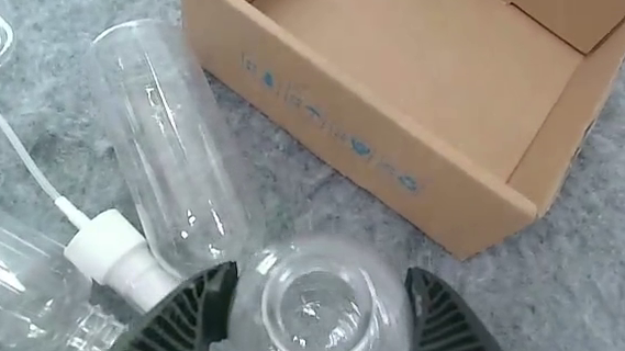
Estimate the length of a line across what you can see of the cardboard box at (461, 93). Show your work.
True size ≈ 15.4 cm
Edges: (236, 93), (607, 93)
Apparent size = 607 - 236 = 371 px
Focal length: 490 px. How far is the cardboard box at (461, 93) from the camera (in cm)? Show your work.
Distance = focal length · true size / apparent size = 490 · 15.4 / 371 = 20.3 cm
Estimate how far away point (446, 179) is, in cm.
17.2
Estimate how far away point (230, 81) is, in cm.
22.0
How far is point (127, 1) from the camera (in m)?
0.240
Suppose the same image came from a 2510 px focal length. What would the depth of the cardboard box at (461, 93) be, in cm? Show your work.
Distance = focal length · true size / apparent size = 2510 · 15.4 / 371 = 104.2 cm
